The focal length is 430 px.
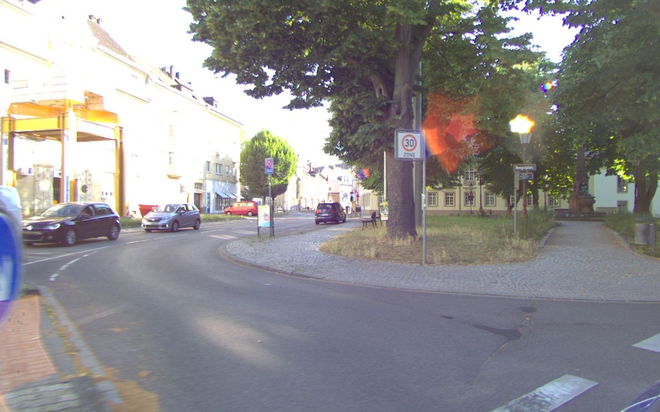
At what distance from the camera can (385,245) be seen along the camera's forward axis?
11232 millimetres

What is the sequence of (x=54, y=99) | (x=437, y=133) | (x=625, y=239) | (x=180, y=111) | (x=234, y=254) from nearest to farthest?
(x=234, y=254) → (x=625, y=239) → (x=437, y=133) → (x=54, y=99) → (x=180, y=111)

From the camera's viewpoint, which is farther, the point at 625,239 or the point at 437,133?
the point at 437,133

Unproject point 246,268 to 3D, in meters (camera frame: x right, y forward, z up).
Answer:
(-1.90, 9.53, -1.38)

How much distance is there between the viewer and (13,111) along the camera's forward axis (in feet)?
80.9

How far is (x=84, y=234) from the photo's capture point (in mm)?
14511

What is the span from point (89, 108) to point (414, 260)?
25774 mm

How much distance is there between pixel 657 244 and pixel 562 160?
1420 inches

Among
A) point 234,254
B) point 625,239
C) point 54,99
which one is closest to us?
point 234,254

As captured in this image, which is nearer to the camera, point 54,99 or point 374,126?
point 374,126

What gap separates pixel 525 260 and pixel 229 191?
5850 cm

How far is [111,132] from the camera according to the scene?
2743 centimetres

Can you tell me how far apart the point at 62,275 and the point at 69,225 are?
6.86 metres

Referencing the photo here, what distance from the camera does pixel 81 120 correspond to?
2472 centimetres

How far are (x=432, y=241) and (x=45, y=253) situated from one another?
10.6 meters

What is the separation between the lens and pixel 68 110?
23.4m

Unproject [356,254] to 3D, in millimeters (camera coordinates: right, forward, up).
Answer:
(654, 10892, -1180)

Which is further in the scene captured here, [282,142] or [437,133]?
[282,142]

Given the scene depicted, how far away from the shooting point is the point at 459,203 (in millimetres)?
61080

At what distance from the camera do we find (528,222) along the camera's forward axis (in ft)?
49.0

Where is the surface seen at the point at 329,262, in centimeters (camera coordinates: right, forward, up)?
(-3, 1001, -128)

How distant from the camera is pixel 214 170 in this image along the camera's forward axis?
196 ft

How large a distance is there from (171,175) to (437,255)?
43977mm
